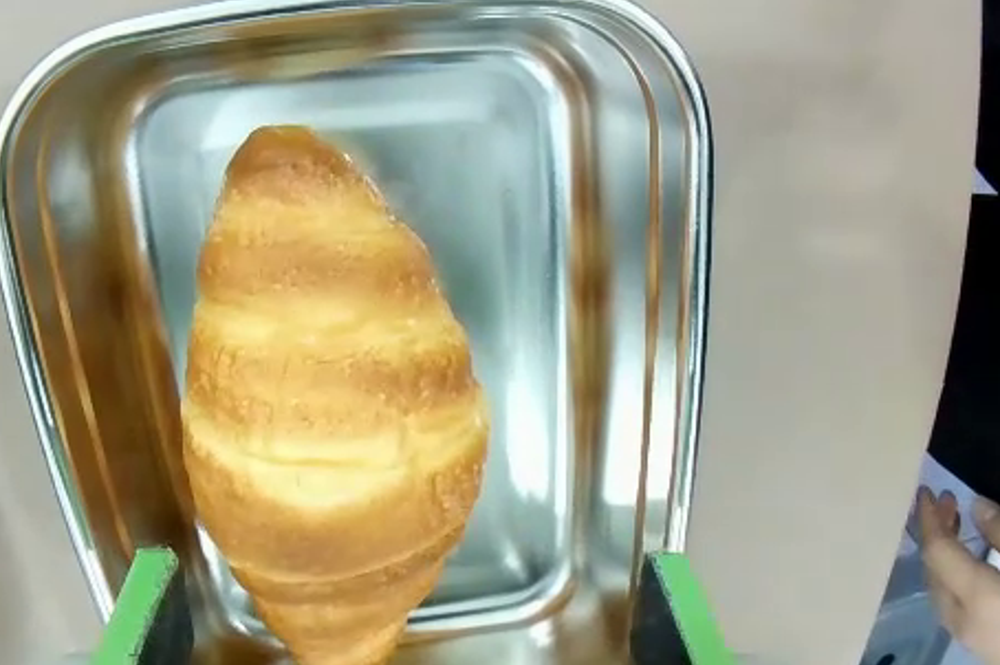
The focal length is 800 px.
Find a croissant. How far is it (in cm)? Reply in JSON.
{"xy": [331, 399], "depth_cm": 15.3}
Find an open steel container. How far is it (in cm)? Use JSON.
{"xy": [628, 243], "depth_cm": 16.1}
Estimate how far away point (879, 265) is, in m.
0.203
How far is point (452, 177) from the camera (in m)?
0.183
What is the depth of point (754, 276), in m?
0.202
